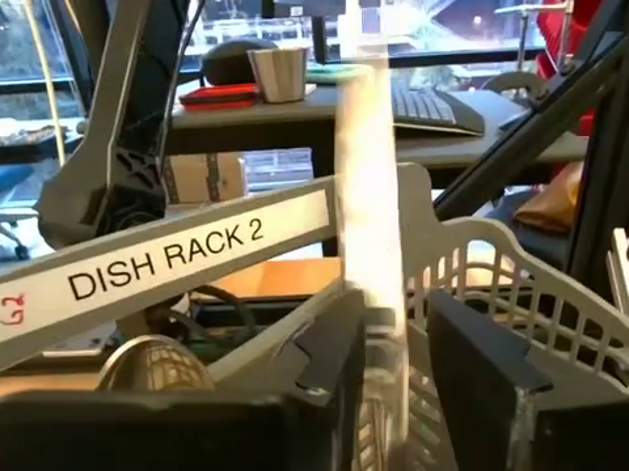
[request] What's the distance from my viewpoint to the point at (x=469, y=35)? No need to be exact. Don't use digits.
[reply] Two thousand eight hundred seventy millimetres
[request] The point at (x=189, y=124) and the point at (x=461, y=67): which is further from the camera?
[reply] The point at (x=461, y=67)
[request] How far from the camera would you say the point at (x=488, y=124) is? No need to be exact. Don't use digits.
[reply] Seven hundred ten millimetres
